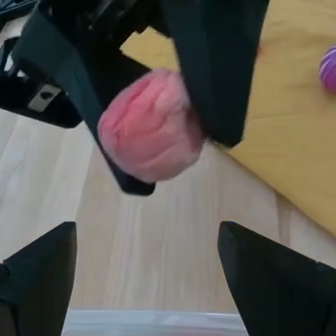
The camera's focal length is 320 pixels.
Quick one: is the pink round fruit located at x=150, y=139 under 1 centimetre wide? No
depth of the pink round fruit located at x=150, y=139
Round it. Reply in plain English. The z-distance from the camera to the pink round fruit located at x=150, y=139 is 8 centimetres.
